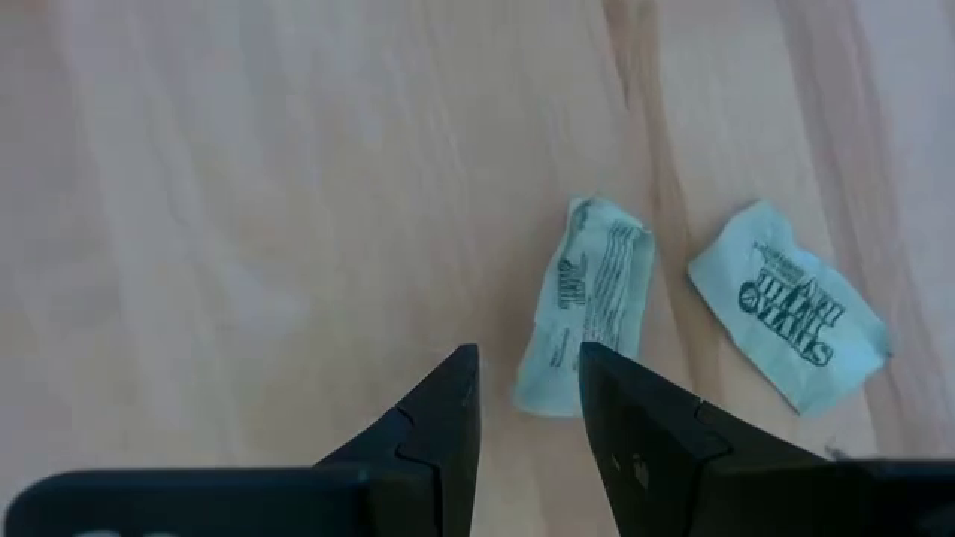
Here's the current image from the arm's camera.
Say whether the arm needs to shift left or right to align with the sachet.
Confirmed: right.
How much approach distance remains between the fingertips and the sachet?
That'd be 1.9 cm.
